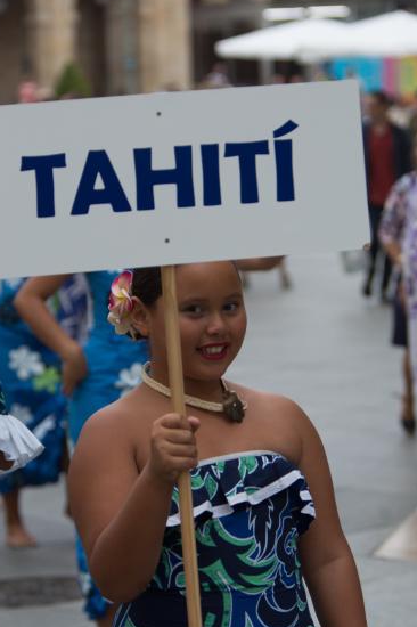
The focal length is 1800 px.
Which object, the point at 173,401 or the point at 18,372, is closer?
the point at 173,401

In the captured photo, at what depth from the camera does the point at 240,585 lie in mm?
3089

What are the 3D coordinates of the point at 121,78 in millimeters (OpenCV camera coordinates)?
(-2939, -7930, 60945)

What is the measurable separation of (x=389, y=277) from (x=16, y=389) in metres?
9.58

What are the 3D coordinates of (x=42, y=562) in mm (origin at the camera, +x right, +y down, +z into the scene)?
(-718, 1078, 7767)

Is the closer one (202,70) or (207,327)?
(207,327)

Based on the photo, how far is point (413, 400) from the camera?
10261mm

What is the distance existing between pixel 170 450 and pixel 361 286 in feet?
51.2

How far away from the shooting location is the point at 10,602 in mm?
7066

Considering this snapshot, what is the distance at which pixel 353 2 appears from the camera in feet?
163

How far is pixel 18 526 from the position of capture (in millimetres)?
8173

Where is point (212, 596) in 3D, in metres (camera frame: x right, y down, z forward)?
(0.01, 0.49, 3.08)

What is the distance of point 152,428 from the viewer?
9.89ft

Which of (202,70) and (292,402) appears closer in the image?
(292,402)

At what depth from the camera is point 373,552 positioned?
7465 mm

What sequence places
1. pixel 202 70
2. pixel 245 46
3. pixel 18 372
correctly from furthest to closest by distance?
1. pixel 202 70
2. pixel 245 46
3. pixel 18 372

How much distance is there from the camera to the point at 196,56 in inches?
2613

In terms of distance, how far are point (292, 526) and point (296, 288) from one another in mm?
15388

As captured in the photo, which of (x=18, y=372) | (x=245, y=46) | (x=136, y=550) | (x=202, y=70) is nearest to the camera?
(x=136, y=550)

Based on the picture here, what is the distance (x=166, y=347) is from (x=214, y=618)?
1.55 feet

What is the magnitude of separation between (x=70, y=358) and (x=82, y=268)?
2.94m

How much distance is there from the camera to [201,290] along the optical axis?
3.15 meters

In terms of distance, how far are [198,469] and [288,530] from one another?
213mm
